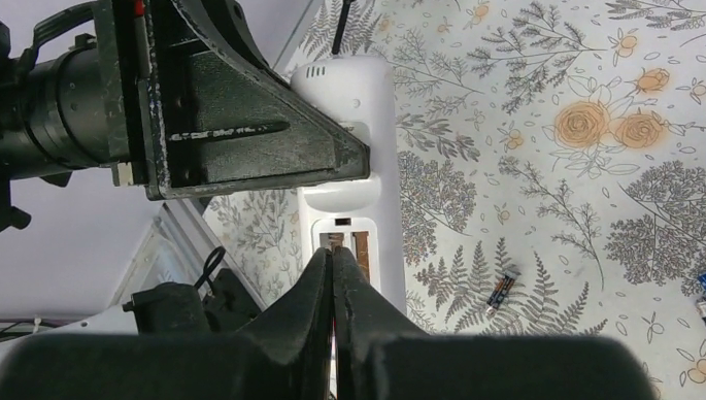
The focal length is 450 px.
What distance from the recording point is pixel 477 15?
0.443 metres

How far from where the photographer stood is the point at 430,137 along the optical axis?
17.49 inches

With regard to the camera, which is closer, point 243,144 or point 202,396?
point 202,396

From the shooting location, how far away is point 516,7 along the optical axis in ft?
1.376

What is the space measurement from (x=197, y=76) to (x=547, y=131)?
0.982 ft

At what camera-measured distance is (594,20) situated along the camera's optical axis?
0.375m

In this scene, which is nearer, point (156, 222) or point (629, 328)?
point (629, 328)

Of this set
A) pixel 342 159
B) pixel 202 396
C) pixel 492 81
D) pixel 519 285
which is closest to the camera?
pixel 202 396

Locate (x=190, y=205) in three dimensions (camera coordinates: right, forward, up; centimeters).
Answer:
(-24.9, 67.0, -0.9)

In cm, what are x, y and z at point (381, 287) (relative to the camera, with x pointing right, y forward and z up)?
(1.2, 18.6, -3.6)

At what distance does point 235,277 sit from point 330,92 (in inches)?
17.03

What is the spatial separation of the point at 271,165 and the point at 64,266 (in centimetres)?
65.1

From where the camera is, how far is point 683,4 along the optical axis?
0.339 m

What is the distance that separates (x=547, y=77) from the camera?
388 mm

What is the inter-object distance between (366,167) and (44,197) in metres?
0.604

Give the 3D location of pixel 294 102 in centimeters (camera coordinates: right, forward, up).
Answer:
(-2.4, 17.6, 3.9)

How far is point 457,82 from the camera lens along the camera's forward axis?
1.442ft

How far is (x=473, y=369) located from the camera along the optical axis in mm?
33

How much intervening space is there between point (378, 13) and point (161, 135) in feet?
1.362

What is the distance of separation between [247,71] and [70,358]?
0.158 meters

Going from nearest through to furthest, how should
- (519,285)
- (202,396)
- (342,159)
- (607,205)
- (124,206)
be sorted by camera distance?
(202,396) < (342,159) < (607,205) < (519,285) < (124,206)

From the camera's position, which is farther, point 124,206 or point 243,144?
point 124,206

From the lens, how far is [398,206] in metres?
0.194
